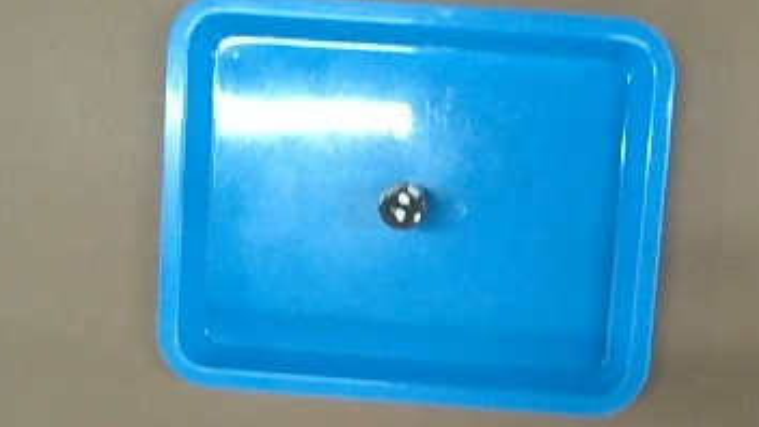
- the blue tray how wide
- 334 mm
